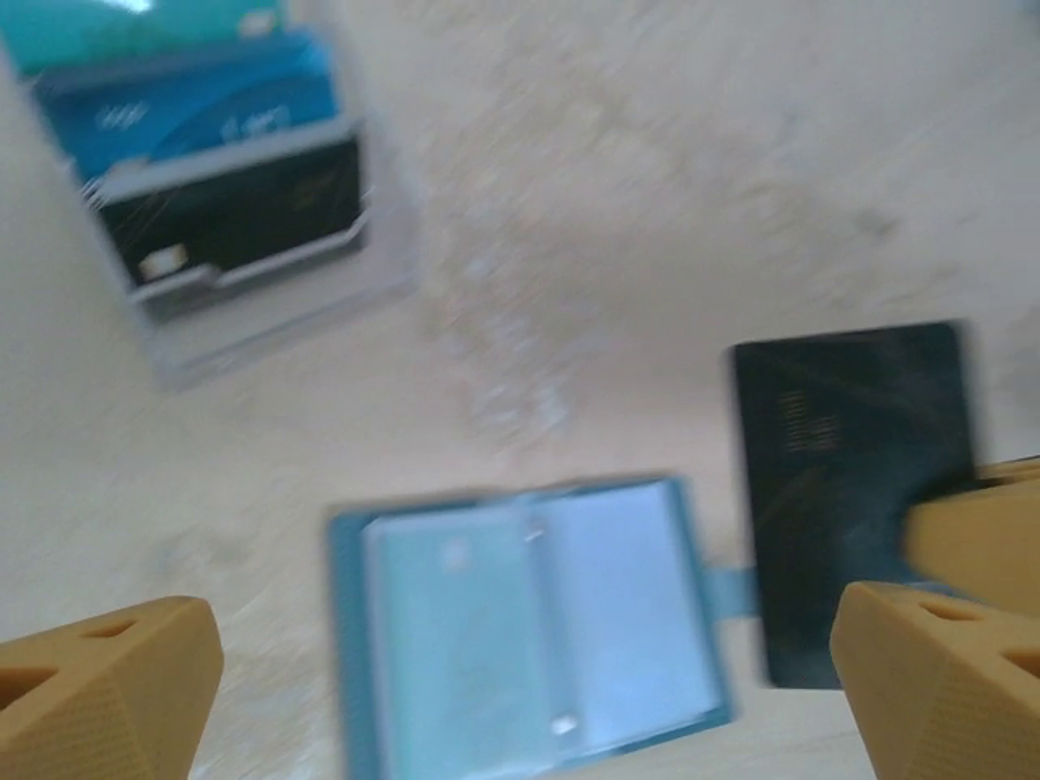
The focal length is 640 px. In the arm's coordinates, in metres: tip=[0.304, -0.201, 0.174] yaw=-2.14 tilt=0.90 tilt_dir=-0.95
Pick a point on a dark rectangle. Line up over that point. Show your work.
Dark rectangle: pixel (853, 494)
Spot straight below the gripper: (339, 618)
Offset right in the image ≈ 0.094 m
Offset up in the image ≈ 0.028 m
Image right, in the arm's axes = (cos(yaw), sin(yaw)) = (cos(-2.14), sin(-2.14)) = (-0.539, -0.842)
Image up, in the arm's axes = (-sin(yaw), cos(yaw)) = (0.842, -0.539)
Move = offset right × image right + offset up × image up = 0.094 × (-0.539, -0.842) + 0.028 × (0.842, -0.539) = (-0.027, -0.094) m
Goal = tip + move = (0.304, -0.201) + (-0.027, -0.094) = (0.277, -0.295) m
Length of the move = √((-0.027)² + (-0.094)²) = 0.098 m
Already lined up (within 0.02 m)? 0.098 ≥ 0.02, so no
